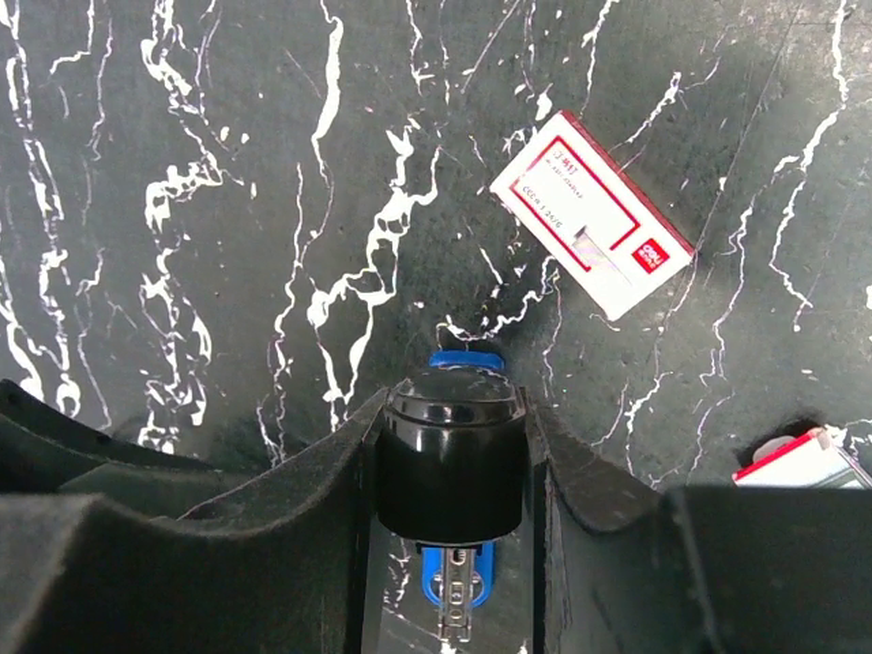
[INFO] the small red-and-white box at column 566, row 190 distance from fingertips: 9.8 centimetres.
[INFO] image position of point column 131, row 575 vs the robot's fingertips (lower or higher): Lower.
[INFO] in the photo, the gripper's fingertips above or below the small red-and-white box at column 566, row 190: Below.
